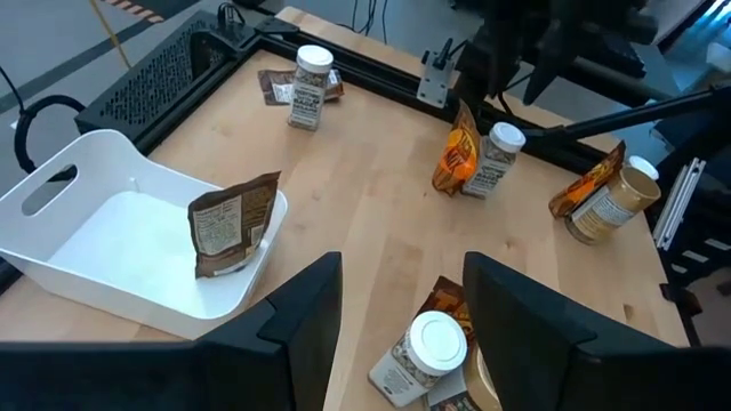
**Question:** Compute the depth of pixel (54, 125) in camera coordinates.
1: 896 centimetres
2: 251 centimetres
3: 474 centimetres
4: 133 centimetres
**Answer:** 4

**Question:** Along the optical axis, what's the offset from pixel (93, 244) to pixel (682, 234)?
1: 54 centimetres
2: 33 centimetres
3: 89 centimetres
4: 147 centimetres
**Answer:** 2

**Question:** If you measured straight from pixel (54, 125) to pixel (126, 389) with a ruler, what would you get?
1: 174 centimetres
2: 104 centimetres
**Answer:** 1

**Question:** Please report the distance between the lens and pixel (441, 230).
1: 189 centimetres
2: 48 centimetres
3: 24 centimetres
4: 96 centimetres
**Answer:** 2

